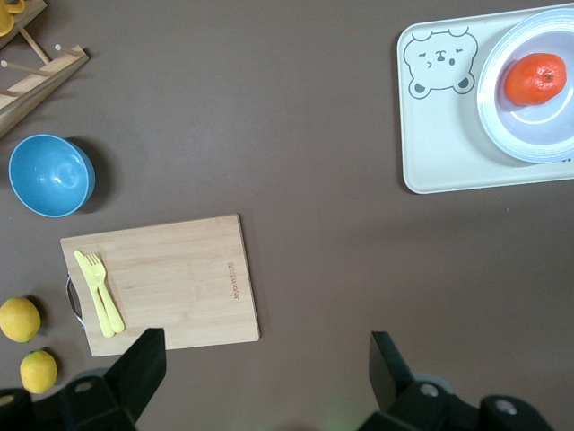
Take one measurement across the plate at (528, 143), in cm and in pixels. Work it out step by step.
Actual span ~ 21.3 cm
Opposite edges: (525, 20), (525, 160)
Apparent span = 160 - 20 = 140 px
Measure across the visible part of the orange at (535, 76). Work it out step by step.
Actual span ~ 7.4 cm
Opposite edges: (535, 53), (535, 105)
Apparent span = 105 - 53 = 52 px
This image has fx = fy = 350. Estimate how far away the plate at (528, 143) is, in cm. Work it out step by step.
Distance from the camera = focal length * actual span / apparent span = 350 * 21.3 / 140 = 53.2 cm
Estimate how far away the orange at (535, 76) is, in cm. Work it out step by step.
Distance from the camera = focal length * actual span / apparent span = 350 * 7.4 / 52 = 49.8 cm
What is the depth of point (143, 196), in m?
0.61
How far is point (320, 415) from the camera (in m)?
0.68
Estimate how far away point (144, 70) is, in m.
0.57
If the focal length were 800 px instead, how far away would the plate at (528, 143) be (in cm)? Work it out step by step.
Distance from the camera = focal length * actual span / apparent span = 800 * 21.3 / 140 = 121.7 cm
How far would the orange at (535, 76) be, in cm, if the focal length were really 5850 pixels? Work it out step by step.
Distance from the camera = focal length * actual span / apparent span = 5850 * 7.4 / 52 = 832.5 cm
